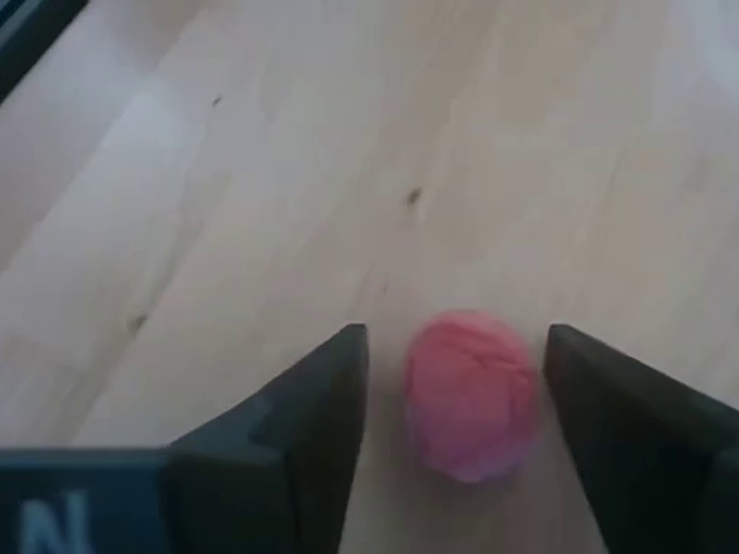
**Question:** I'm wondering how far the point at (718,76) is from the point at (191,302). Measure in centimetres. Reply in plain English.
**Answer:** The estimated distance from the point at (718,76) to the point at (191,302) is 14.3 centimetres.

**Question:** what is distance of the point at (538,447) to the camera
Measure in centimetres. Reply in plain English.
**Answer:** The estimated depth of the point at (538,447) from the camera is 9.4 centimetres.

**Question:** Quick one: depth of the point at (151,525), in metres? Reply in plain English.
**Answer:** In camera coordinates, the point at (151,525) has a depth of 0.041 metres.

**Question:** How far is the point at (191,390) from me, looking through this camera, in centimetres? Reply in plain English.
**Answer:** Measured from the camera, the point at (191,390) is 11.7 centimetres away.

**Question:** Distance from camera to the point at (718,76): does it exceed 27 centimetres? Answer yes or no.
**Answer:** No

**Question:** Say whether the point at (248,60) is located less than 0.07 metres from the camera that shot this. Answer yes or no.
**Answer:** No

